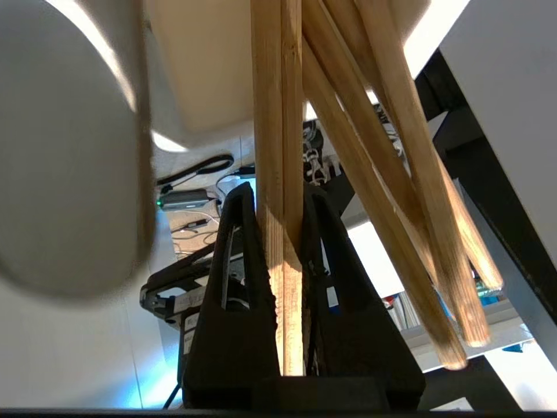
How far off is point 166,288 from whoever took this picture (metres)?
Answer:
Approx. 0.362 m.
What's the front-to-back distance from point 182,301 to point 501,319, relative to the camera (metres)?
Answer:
Approx. 0.590 m.
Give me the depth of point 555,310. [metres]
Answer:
Approx. 0.206 m.
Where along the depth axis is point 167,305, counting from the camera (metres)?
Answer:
Approx. 0.383 m.
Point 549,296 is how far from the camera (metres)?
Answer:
Approx. 0.207 m.
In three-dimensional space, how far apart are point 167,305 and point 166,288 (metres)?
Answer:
Approx. 0.031 m.
